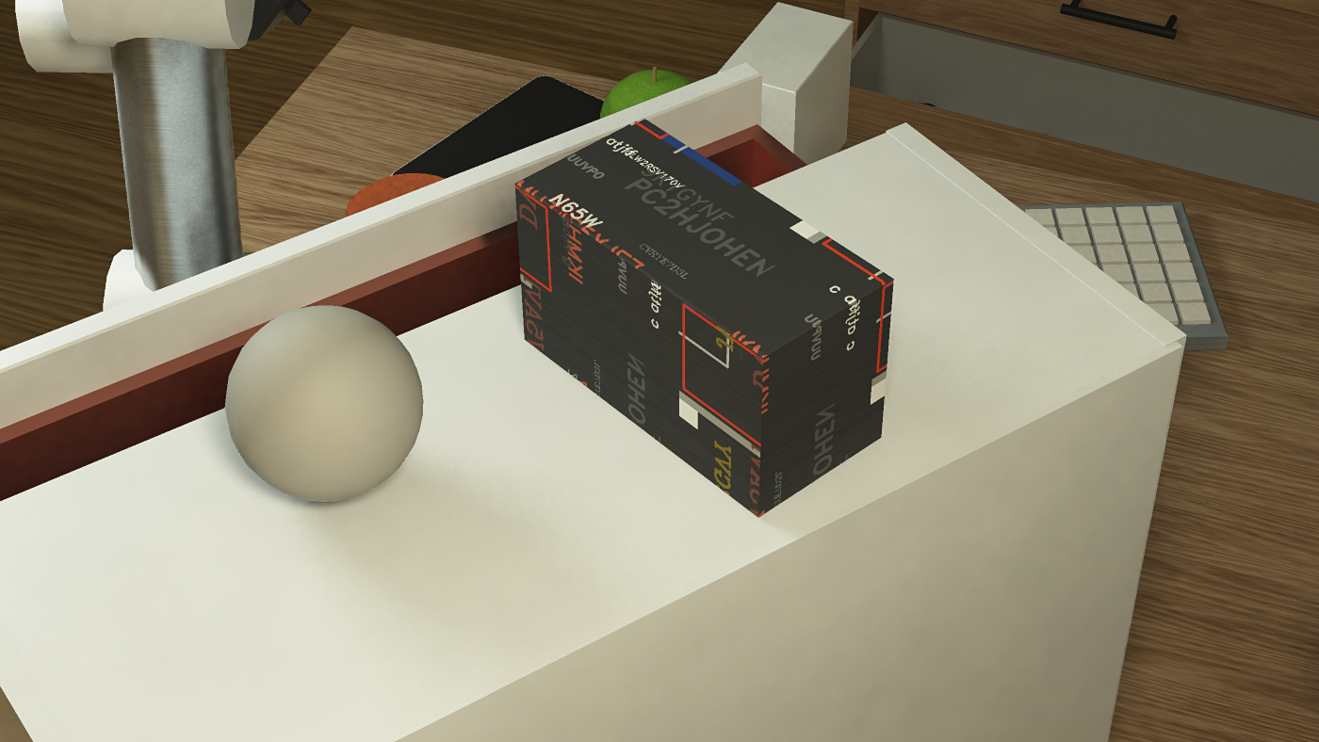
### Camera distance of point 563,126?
The range from the camera to point 563,126 is 1.49 m.

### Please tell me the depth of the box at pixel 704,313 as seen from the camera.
Relative to the camera, the box at pixel 704,313 sits at a depth of 0.74 m.

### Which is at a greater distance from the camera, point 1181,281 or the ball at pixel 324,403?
In terms of distance to the camera, between point 1181,281 and the ball at pixel 324,403 the larger belongs to point 1181,281.

